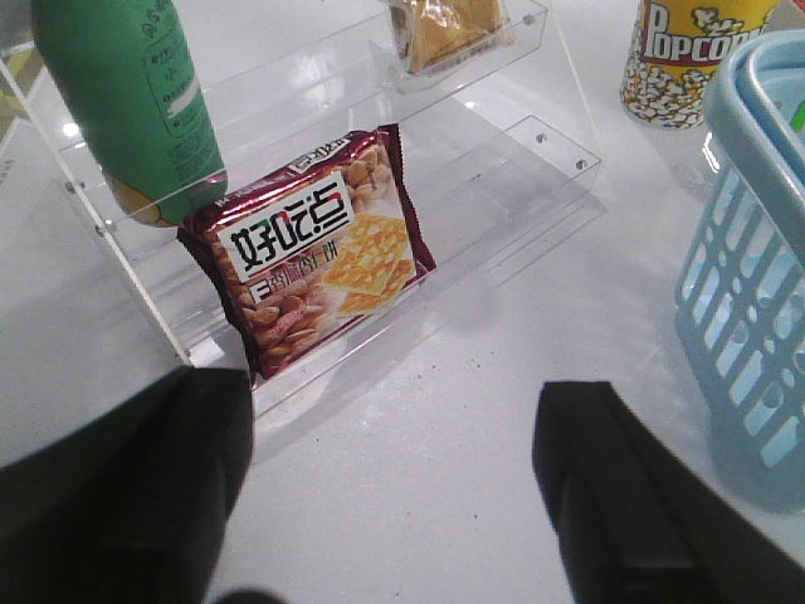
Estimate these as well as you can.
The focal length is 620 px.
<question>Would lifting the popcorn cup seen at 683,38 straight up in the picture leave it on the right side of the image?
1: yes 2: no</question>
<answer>1: yes</answer>
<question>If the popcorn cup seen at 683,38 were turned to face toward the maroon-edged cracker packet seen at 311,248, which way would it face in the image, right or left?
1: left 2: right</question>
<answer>1: left</answer>
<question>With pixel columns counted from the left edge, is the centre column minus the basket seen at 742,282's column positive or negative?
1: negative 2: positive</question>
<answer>1: negative</answer>
